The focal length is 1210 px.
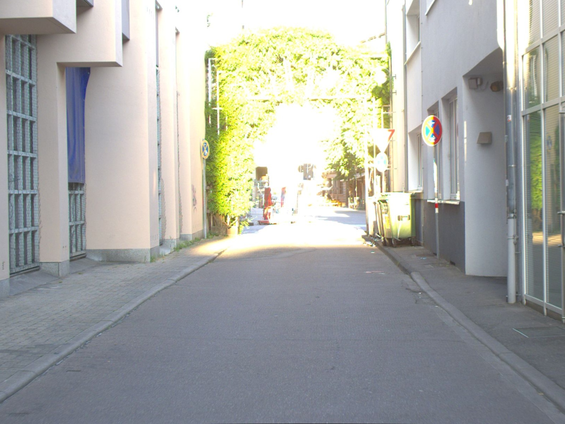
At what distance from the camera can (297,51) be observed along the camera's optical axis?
40095 mm

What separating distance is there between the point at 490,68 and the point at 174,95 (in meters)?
12.8

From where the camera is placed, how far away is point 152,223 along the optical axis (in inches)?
982

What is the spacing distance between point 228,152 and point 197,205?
607cm

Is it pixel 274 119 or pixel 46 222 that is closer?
pixel 46 222

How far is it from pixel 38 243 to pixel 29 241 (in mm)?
543

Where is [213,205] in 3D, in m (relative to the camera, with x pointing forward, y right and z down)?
(38.17, -2.19, -0.19)

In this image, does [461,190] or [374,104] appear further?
[374,104]

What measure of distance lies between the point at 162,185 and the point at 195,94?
9397 mm

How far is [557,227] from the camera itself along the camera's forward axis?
13833mm

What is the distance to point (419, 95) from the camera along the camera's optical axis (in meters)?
33.2

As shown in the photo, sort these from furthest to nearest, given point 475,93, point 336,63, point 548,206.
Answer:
1. point 336,63
2. point 475,93
3. point 548,206

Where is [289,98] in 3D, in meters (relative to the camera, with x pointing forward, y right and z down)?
(40.47, 0.24, -3.78)

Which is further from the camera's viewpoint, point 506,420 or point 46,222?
point 46,222

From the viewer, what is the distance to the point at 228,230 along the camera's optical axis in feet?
132

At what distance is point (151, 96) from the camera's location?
81.6ft

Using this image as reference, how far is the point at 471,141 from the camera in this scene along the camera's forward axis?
68.1 feet

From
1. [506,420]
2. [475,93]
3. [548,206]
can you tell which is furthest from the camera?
[475,93]

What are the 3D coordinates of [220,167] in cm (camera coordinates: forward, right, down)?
(4000, -203, -146)

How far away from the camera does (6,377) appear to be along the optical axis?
9866 mm

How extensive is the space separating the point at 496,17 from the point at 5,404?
1111 centimetres

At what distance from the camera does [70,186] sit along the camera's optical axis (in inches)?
810

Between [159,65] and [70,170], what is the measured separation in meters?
5.22
